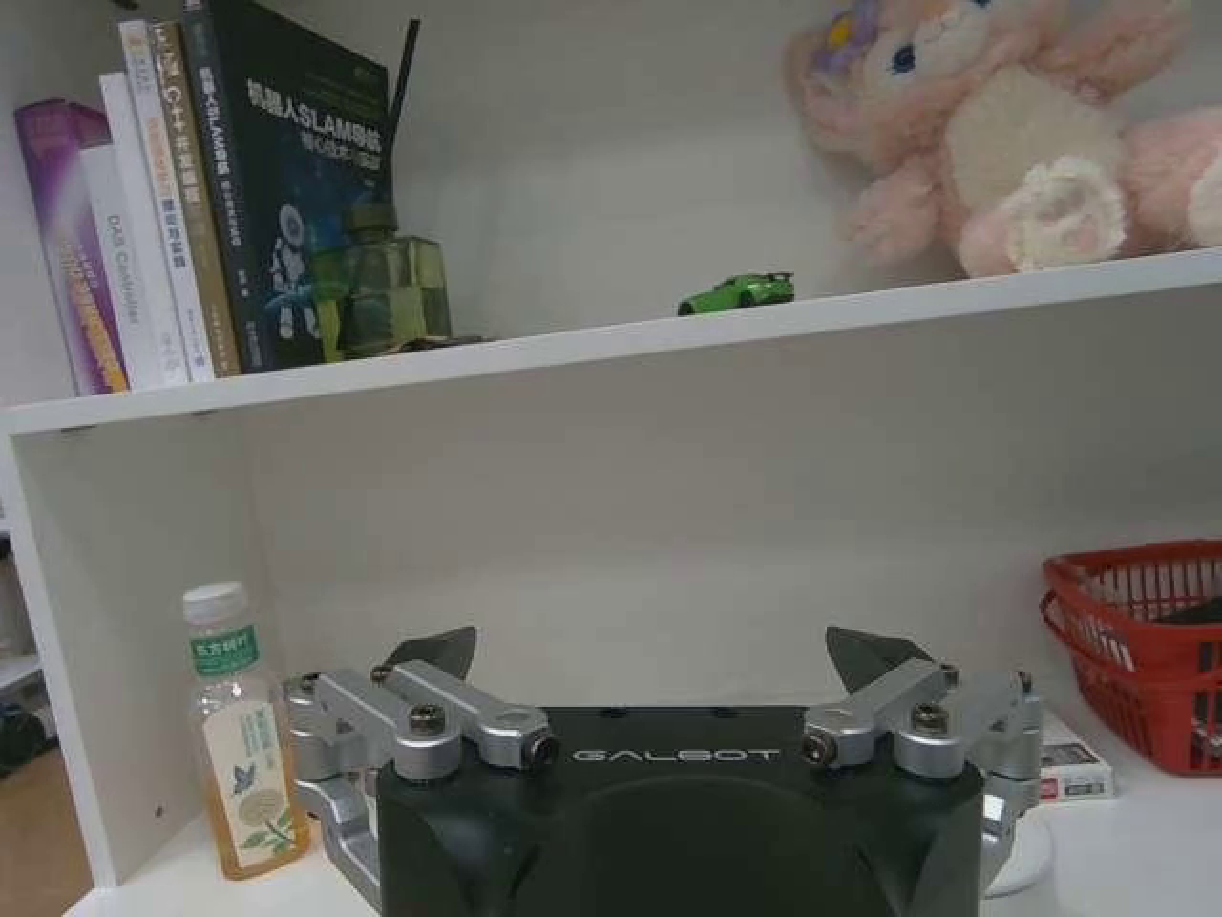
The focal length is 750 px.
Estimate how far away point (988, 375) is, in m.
0.633
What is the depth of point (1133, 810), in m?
0.483
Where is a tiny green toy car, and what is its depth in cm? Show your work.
Position in the image: (745, 291)
Endpoints: (684, 299), (792, 284)
Span in the image = sqrt((792 - 684)**2 + (299 - 284)**2) = 109 px
Physical span ~ 7.2 cm
Depth = focal length * physical span / span in the image = 750 * 7.2 / 109 = 49.5 cm
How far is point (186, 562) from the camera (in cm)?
63.5
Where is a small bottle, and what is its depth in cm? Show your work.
Position in the image: (260, 830)
Endpoints: (210, 585), (268, 869)
Span in the image = sqrt((268 - 210)**2 + (869 - 585)**2) = 290 px
Physical span ~ 20.6 cm
Depth = focal length * physical span / span in the image = 750 * 20.6 / 290 = 53.3 cm
